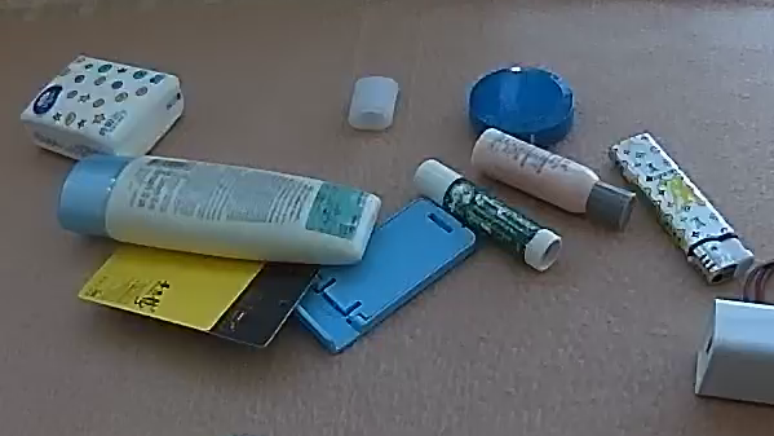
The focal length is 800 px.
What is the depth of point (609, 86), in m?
0.393
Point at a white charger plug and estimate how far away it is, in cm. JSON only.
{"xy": [768, 355], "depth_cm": 24.7}
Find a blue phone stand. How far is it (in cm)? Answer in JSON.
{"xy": [387, 277], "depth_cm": 31.7}
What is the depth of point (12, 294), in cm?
33.1
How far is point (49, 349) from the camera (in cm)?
31.0
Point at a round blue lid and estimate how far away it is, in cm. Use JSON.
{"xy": [522, 105], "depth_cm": 36.9}
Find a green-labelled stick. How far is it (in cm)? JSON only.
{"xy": [490, 215], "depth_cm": 32.1}
